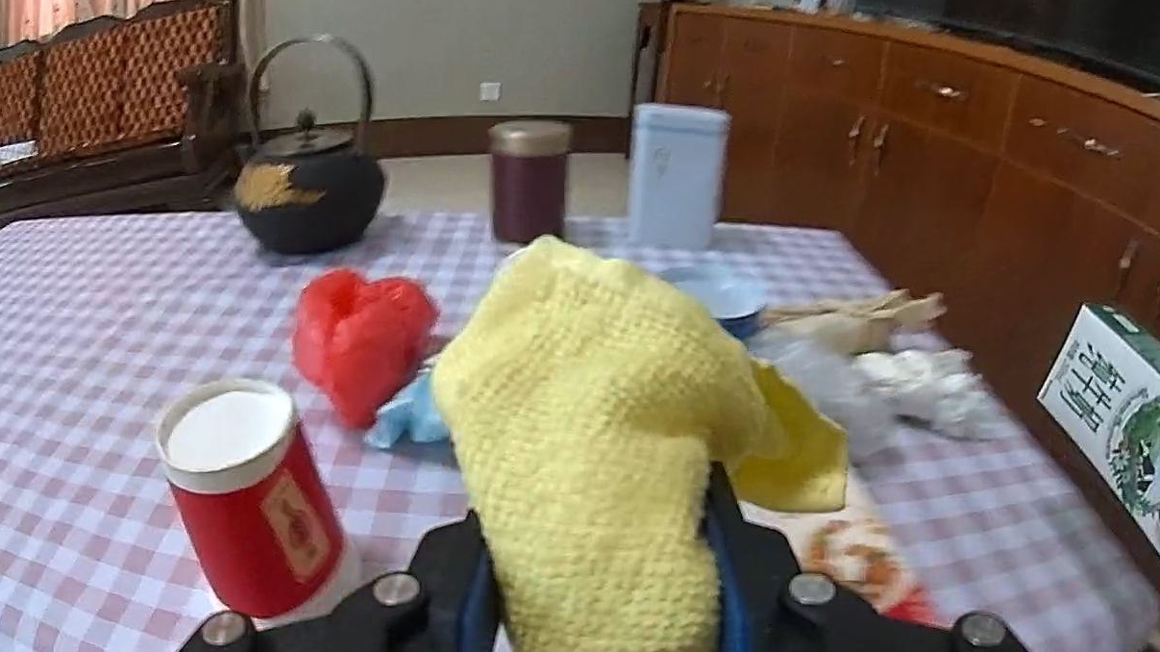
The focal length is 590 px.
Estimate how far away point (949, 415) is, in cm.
30.7
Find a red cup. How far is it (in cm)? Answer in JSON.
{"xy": [253, 491], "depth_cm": 15.5}
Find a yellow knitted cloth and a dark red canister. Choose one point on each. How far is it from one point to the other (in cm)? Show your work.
Yellow knitted cloth: at (598, 442), depth ≈ 9.6 cm
Dark red canister: at (529, 182), depth ≈ 49.6 cm
Offset in the image plane ≈ 15.9 cm
Depth offset = 49.6 − 9.6 = 40.0 cm
Distance = √(offset in the image plane² + depth offset²) = √(15.9² + 40.0²) = 43.0 cm
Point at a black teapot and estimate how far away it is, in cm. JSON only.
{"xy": [305, 191], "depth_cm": 43.3}
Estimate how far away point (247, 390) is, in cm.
18.5
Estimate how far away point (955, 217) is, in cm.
106.0
